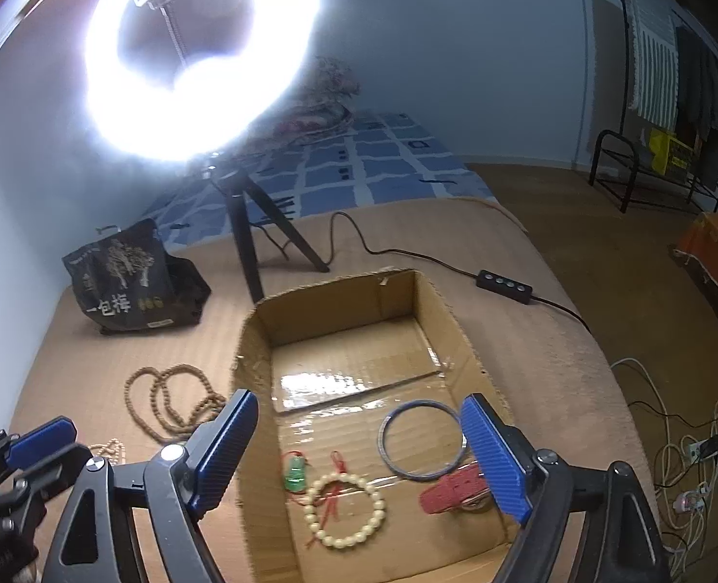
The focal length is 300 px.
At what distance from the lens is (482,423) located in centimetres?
9.1

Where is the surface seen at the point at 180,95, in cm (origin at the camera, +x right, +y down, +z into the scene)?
(-17.0, -19.3, 20.2)

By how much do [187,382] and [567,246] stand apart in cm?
120.4

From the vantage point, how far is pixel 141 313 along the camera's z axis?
0.334 metres

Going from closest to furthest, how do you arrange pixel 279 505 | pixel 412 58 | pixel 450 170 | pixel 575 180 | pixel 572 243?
1. pixel 279 505
2. pixel 450 170
3. pixel 572 243
4. pixel 412 58
5. pixel 575 180

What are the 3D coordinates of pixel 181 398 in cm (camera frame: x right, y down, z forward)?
(-19.6, 11.5, 27.1)

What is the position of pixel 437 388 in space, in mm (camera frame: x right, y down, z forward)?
(70, 85, 247)

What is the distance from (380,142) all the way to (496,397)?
2.931ft

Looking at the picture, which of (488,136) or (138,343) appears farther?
(488,136)

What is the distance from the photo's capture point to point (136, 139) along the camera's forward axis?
0.219 meters

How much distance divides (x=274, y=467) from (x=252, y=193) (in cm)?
26.9

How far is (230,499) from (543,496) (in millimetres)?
245

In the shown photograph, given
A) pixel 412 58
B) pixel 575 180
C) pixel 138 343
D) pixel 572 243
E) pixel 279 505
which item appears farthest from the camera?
pixel 575 180

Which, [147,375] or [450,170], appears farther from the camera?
[450,170]

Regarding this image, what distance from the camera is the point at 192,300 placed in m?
0.350

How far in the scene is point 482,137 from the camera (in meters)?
1.432

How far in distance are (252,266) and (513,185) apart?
4.729 feet

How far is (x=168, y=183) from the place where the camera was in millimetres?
960

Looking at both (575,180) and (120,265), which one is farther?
(575,180)

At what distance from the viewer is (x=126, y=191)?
2.378ft

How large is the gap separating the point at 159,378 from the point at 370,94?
1499 millimetres

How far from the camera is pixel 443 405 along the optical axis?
23.3cm

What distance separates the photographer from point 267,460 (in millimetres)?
194
